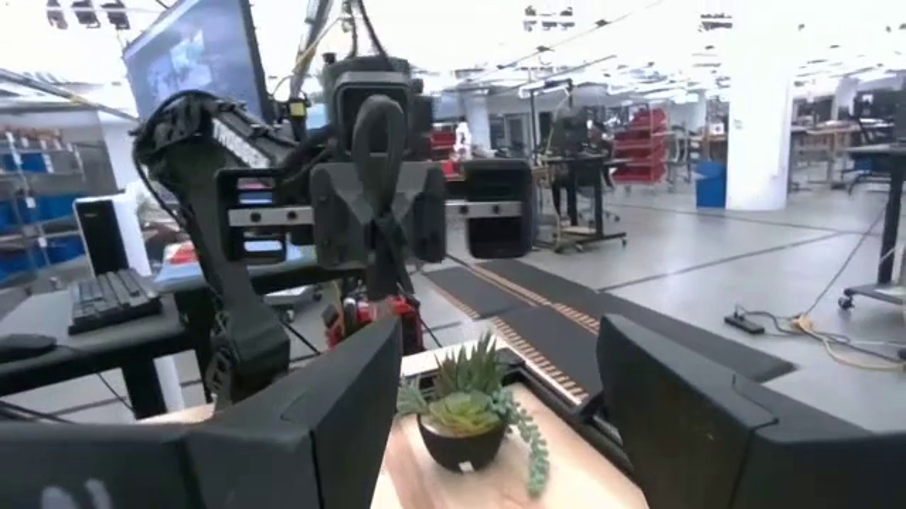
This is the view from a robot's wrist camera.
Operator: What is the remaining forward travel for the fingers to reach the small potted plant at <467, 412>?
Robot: ~30.9 cm
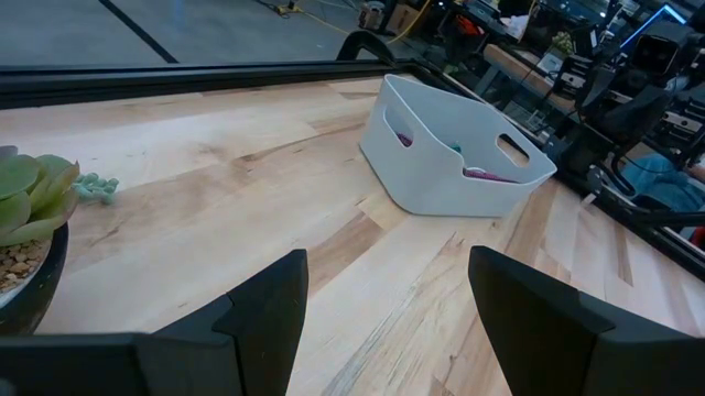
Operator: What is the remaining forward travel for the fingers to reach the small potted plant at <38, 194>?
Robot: ~2.9 cm
